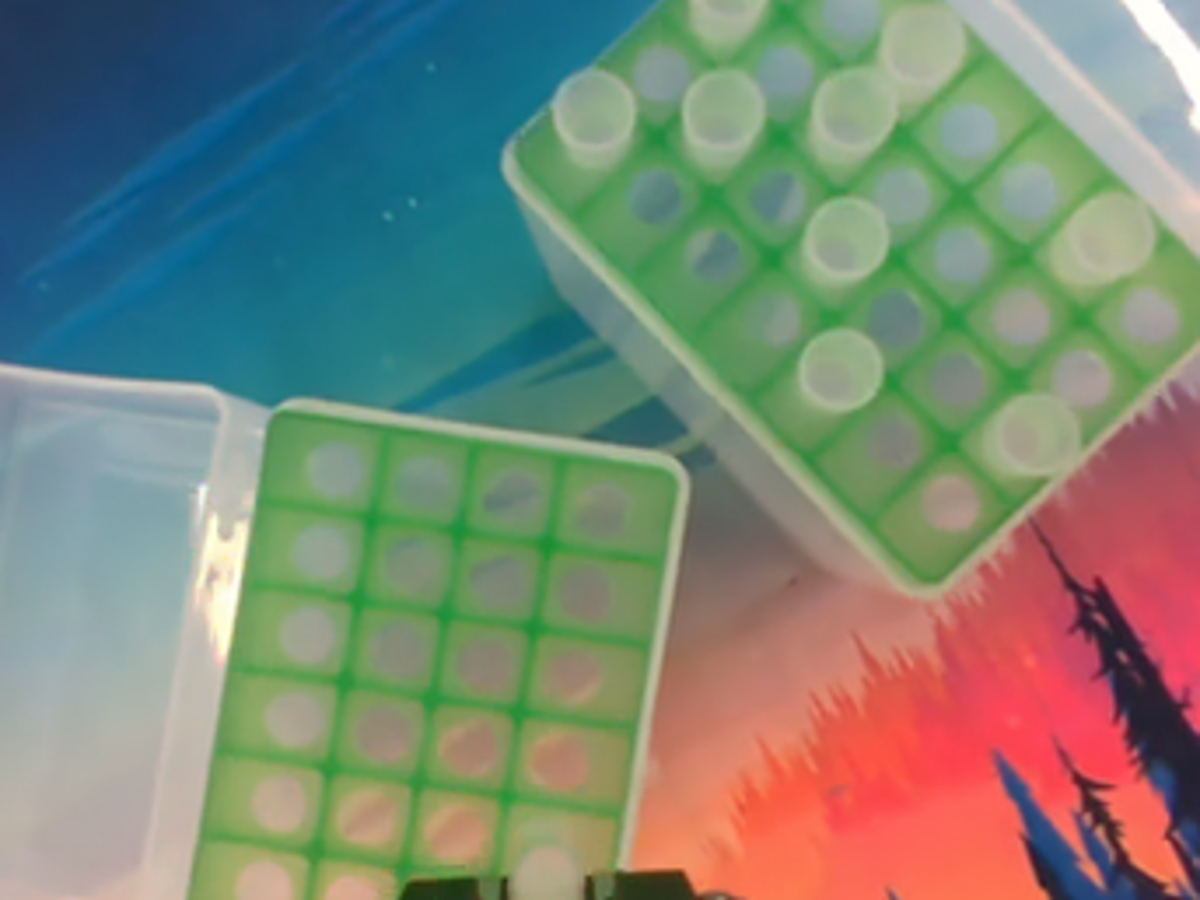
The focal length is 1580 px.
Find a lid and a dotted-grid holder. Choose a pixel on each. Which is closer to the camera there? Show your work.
Lid: pixel (33, 625), depth ≈ 45.0 cm
Dotted-grid holder: pixel (460, 555), depth ≈ 31.4 cm
Depths: 31.4 < 45.0
Closer to the camera: dotted-grid holder
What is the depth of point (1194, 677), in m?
0.44
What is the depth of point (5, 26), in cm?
45.9
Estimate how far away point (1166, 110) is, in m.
0.45
